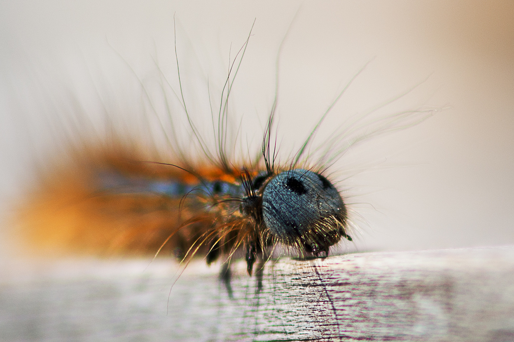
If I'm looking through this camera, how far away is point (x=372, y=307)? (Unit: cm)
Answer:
It's roughly 1.4cm from the lens.
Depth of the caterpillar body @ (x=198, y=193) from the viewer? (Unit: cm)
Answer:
It's roughly 2.4cm from the lens.
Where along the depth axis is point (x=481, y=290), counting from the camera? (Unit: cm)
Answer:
Approximately 1.4cm.
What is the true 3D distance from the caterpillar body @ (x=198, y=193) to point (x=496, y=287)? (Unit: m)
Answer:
They're about 0.014m apart.
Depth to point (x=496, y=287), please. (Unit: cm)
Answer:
1.3cm from the camera.
